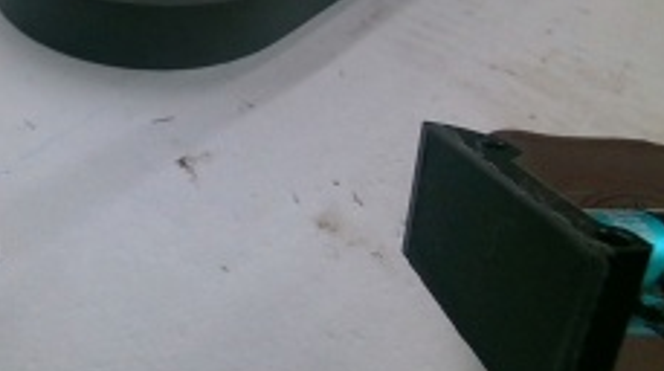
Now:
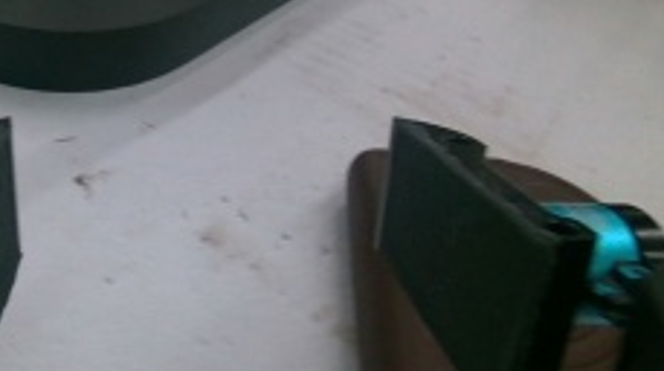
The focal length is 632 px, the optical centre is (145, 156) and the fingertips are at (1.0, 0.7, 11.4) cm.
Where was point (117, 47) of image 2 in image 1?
[206, 22]
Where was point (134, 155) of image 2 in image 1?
[237, 135]
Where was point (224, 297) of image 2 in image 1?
[349, 287]
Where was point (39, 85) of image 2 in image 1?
[128, 62]
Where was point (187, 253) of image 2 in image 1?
[303, 240]
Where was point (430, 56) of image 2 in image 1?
[537, 30]
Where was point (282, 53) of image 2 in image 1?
[379, 28]
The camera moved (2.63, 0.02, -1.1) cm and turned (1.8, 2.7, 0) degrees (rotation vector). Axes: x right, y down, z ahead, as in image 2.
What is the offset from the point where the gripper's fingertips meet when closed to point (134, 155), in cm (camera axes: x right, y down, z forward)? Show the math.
In image 1: (237, 135)
Lens distortion: small
With the camera's turn undone = (237, 135) rotated by (-1.8, -2.7, 0) degrees = (207, 155)
Parallax in x = 207 - 134 = 73 px
Pixels from centre = 207 - 145 = 62 px
Depth = (focal length * move right - pixels from centre * move ahead) / parallax = (632 * 2.63 - 62 * (-1.1)) / 73 = (1662.16 - (-68.2)) / 73 = 1730.36 / 73 = 23.7 cm
Right of the camera = (x - centre x) * depth / focal length = (134 - 145) * 23.7 / 632 = -0.4 cm
Down from the camera = (y - centre y) * depth / focal length = (155 - 156) * 23.7 / 632 = 0.0 cm
Offset = (right, down, depth) - fingertips = (-0.4, 0.0, 23.7) - (1.0, 0.7, 11.4) = (-1.4, -0.7, 12.3) cm
Between the fingers? no
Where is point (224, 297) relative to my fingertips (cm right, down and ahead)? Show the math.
In image 1: (349, 287)
Lens distortion: small
With the camera's turn undone = (349, 287) rotated by (-1.8, -2.7, 0) degrees = (318, 306)
Parallax in x = 318 - 224 = 94 px
Pixels from centre = 318 - 145 = 173 px
Depth = (focal length * move right - pixels from centre * move ahead) / parallax = (632 * 2.63 - 173 * (-1.1)) / 94 = (1662.16 - (-190.3)) / 94 = 1852.46 / 94 = 19.7 cm
Right of the camera = (x - centre x) * depth / focal length = (224 - 145) * 19.7 / 632 = 2.5 cm
Down from the camera = (y - centre y) * depth / focal length = (297 - 156) * 19.7 / 632 = 4.4 cm
Offset = (right, down, depth) - fingertips = (2.5, 4.4, 19.7) - (1.0, 0.7, 11.4) = (1.5, 3.7, 8.3) cm
Between the fingers? no
